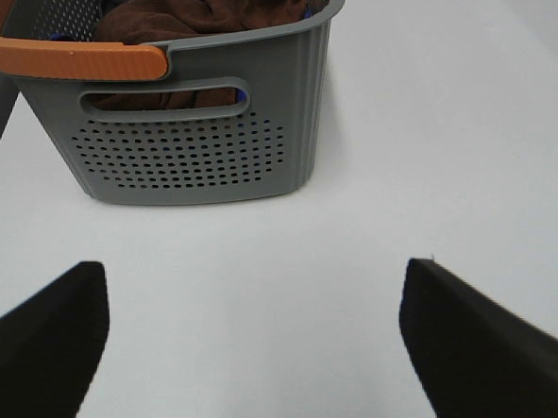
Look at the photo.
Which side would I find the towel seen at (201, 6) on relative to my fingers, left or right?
left

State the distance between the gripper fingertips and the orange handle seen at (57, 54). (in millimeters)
246

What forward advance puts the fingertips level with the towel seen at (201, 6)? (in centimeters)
41.4

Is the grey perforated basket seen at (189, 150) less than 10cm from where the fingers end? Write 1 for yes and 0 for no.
0

